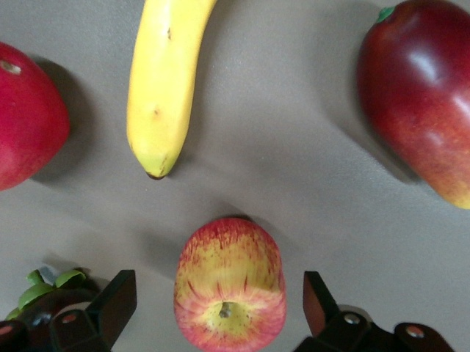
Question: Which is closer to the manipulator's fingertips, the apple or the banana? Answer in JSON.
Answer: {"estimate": "apple"}

